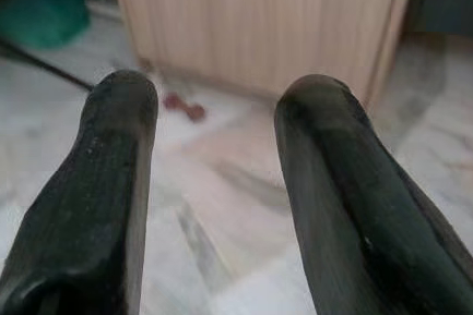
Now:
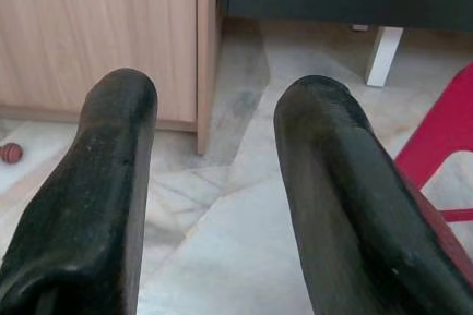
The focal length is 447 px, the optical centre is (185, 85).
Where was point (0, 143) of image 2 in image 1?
[188, 102]
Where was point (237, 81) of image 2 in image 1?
[408, 86]
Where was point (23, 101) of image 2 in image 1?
[213, 73]
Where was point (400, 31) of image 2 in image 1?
out of view
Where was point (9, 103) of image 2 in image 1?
[201, 72]
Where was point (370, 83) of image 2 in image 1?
out of view
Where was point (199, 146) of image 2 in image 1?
hidden
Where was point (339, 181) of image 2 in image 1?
on the gripper
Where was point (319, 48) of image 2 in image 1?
out of view
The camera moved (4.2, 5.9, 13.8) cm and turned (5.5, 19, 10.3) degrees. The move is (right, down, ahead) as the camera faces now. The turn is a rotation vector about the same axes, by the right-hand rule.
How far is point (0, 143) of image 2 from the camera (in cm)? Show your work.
In image 1: (188, 102)
Lens distortion: small
With the camera's turn undone = (188, 102) rotated by (-5.5, -19, -10.3) degrees = (42, 161)
Parallax in x = 42 − 0 = 42 px
Pixels from centre = 42 − 185 = -143 px
Depth = (focal length × move right − pixels from centre × move ahead) / parallax = (447 × 4.2 − (-143) × 13.8) / 42 = (1877.4 − (-1973.4)) / 42 = 3850.8 / 42 = 91.7 cm
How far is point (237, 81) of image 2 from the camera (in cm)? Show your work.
In image 1: (408, 86)
Lens distortion: small
With the camera's turn undone = (408, 86) rotated by (-5.5, -19, -10.3) degrees = (245, 103)
Parallax in y = 103 − 81 = 22 px
Pixels from centre = 103 − 85 = 18 px
Depth = (focal length × move down − pixels from centre × move ahead) / parallax = (447 × 5.9 − 18 × 13.8) / 22 = (2637.3 − 248.4) / 22 = 2388.9 / 22 = 108.6 cm
